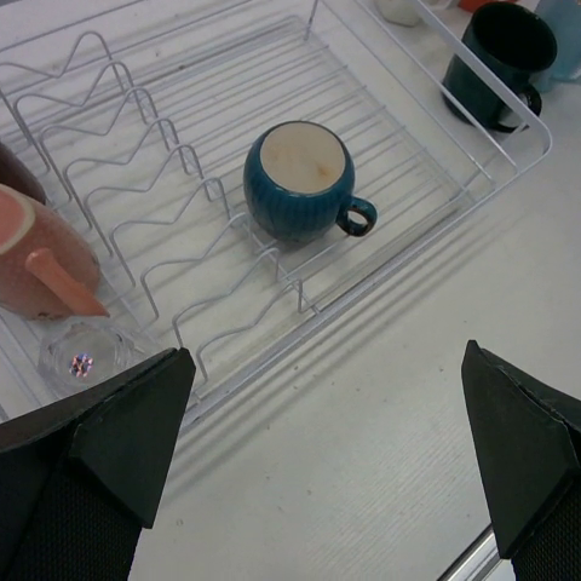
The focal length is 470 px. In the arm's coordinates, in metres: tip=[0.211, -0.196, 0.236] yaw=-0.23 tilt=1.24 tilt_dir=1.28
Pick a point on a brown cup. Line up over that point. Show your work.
Brown cup: at (27, 259)
Where the gripper would land: (275, 439)
Error right in the picture: about -0.153 m
Error up in the picture: about 0.085 m
Picture right, in the arm's axes = (cos(yaw), sin(yaw)) = (cos(-0.23), sin(-0.23)) = (0.974, -0.228)
Picture up, in the arm's axes = (-sin(yaw), cos(yaw)) = (0.228, 0.974)
Move = error right * picture right + error up * picture up = -0.153 * (0.974, -0.228) + 0.085 * (0.228, 0.974) = (-0.130, 0.118) m
New position = tip + move = (0.211, -0.196) + (-0.130, 0.118) = (0.081, -0.078) m
Length of the move = sqrt((-0.130)^2 + 0.118^2) = 0.176 m
Lined up to begin with (within 0.02 m)? 0.176 >= 0.02, so no
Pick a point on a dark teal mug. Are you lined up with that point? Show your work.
Dark teal mug: at (298, 170)
Where the gripper would land: (275, 439)
Error right in the picture: about 0.000 m
Error up in the picture: about 0.176 m
Picture right, in the arm's axes = (cos(yaw), sin(yaw)) = (cos(-0.23), sin(-0.23)) = (0.974, -0.228)
Picture up, in the arm's axes = (-sin(yaw), cos(yaw)) = (0.228, 0.974)
Move = error right * picture right + error up * picture up = 0.000 * (0.974, -0.228) + 0.176 * (0.228, 0.974) = (0.040, 0.171) m
New position = tip + move = (0.211, -0.196) + (0.040, 0.171) = (0.251, -0.025) m
Length of the move = sqrt(0.040^2 + 0.171^2) = 0.176 m
Lined up (within 0.02 m)? 0.176 >= 0.02, so no
